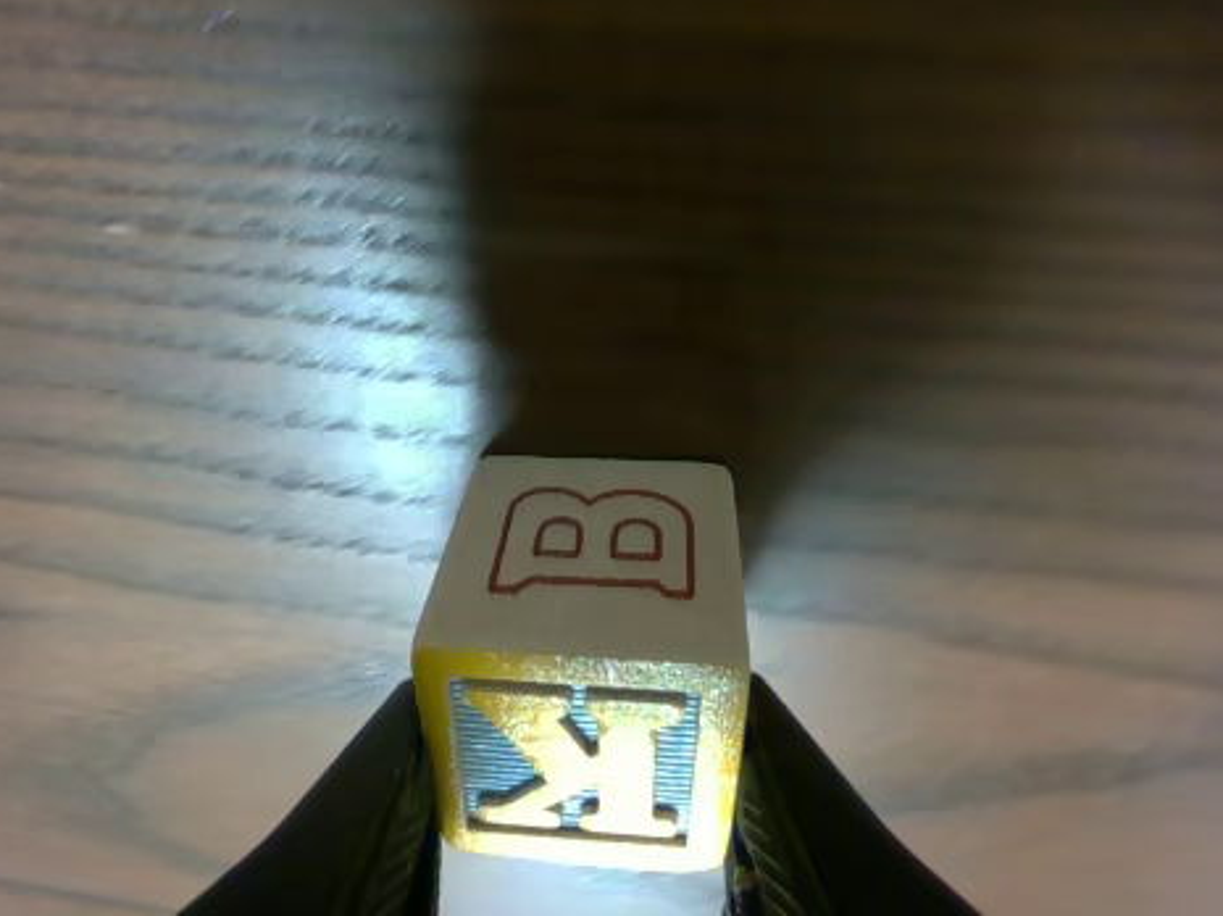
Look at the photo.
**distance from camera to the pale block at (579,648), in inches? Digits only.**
3

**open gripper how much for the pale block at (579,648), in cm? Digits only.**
3

